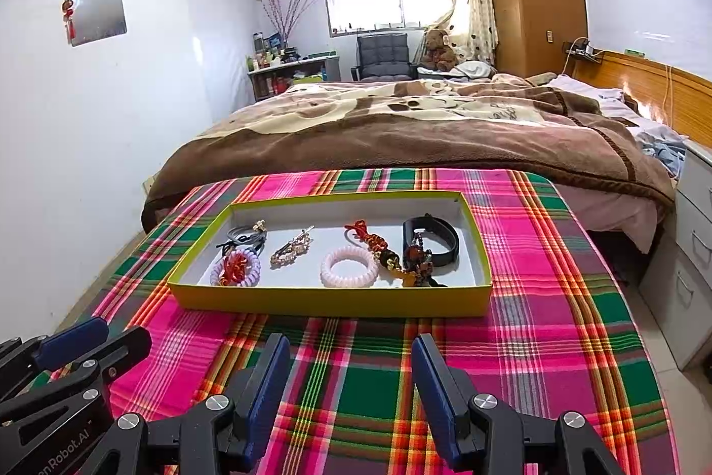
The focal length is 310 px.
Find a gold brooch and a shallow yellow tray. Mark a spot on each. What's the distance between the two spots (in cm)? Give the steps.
Gold brooch: at (292, 251), depth ≈ 31.8 cm
Shallow yellow tray: at (330, 301), depth ≈ 23.4 cm
Offset across the image ≈ 6.0 cm
Depth offset = 31.8 - 23.4 = 8.4 cm
Distance = √(offset across the image² + depth offset²) = √(6.0² + 8.4²) = 10.3 cm
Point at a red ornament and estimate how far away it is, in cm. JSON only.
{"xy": [235, 271], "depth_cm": 28.6}
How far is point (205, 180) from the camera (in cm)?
81.0
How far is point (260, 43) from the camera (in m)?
2.33
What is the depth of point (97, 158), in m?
1.09
